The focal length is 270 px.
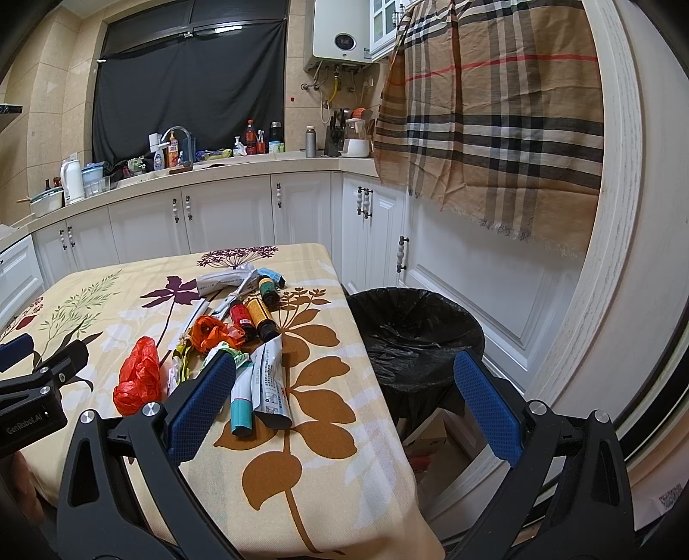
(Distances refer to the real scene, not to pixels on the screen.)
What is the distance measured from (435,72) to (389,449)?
660mm

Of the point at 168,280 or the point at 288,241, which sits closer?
the point at 168,280

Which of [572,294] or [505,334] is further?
[505,334]

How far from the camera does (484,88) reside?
0.332 meters

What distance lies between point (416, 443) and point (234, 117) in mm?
1925

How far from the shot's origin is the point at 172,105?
1.226 metres

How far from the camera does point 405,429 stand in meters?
0.388

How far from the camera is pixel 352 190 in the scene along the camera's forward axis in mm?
1167

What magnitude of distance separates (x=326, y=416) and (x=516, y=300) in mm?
430

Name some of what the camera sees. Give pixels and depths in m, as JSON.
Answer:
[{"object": "black-lined bin", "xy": [413, 332], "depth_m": 0.550}, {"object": "white tube", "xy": [271, 384], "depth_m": 0.196}]

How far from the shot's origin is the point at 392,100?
60.0 centimetres

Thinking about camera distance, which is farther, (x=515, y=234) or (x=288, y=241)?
(x=288, y=241)

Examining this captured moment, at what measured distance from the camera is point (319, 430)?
18.4 centimetres

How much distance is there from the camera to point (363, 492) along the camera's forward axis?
13.7 centimetres

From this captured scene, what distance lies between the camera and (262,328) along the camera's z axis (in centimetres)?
27.7

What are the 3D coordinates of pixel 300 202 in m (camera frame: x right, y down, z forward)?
(-0.221, -0.363, 1.244)

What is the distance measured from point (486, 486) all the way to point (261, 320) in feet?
1.265

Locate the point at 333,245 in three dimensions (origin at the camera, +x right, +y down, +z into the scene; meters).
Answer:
(-0.066, -0.171, 1.404)
